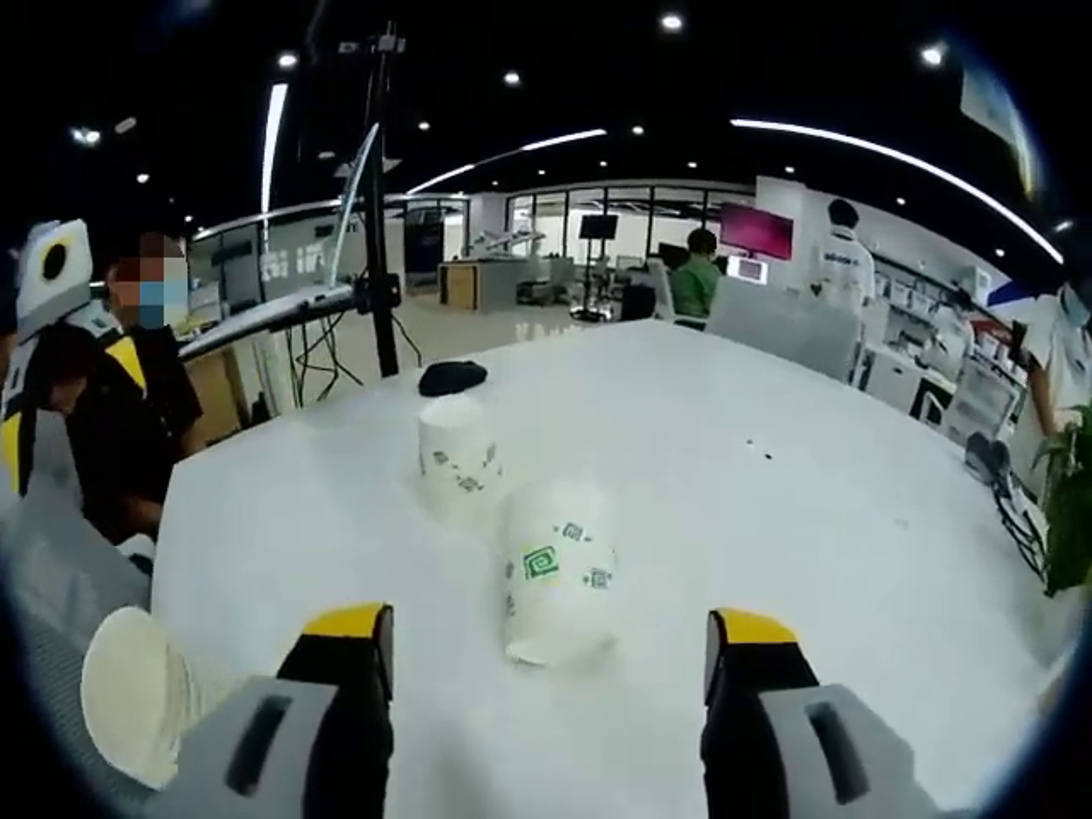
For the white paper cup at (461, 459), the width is 5.6 centimeters.
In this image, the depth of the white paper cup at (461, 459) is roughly 23.7 centimeters.
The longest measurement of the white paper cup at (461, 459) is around 9.4 centimeters.
